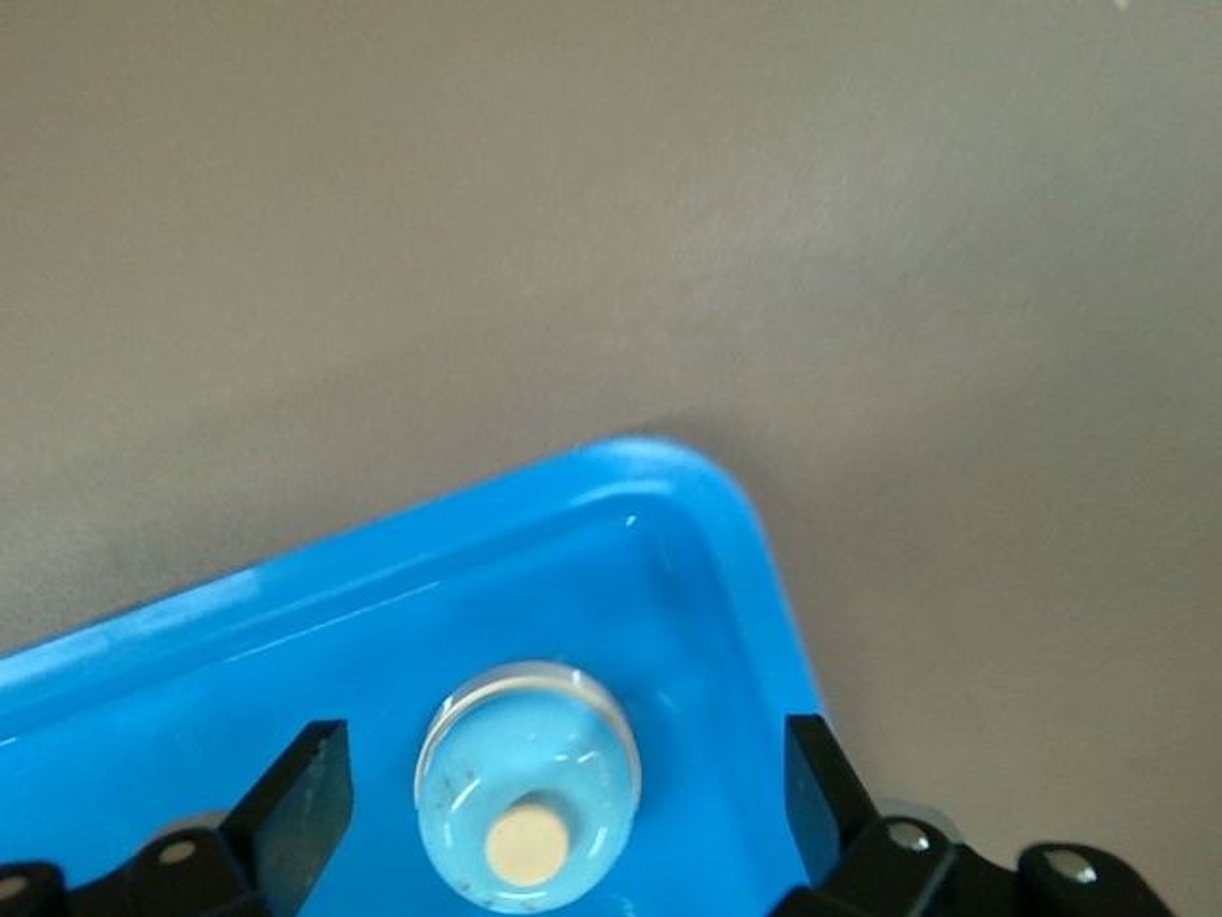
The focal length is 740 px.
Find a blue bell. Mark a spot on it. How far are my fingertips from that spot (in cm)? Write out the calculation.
Where the fingertips would meet: pixel (566, 730), depth ≈ 16.4 cm
Blue bell: pixel (531, 784), depth ≈ 18.5 cm
Ahead = object depth - fingertip depth = 18.5 - 16.4 = 2.1 cm
Right of the fingertips ≈ -1.0 cm
Down from the fingertips ≈ 2.1 cm
Straight-line distance = sqrt(ahead^2 + right^2 + down^2) = sqrt(2.1^2 + (-1.0)^2 + 2.1^2) = 3.1 cm
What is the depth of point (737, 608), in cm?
19.6
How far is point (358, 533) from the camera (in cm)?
18.3
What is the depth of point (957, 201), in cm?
23.0
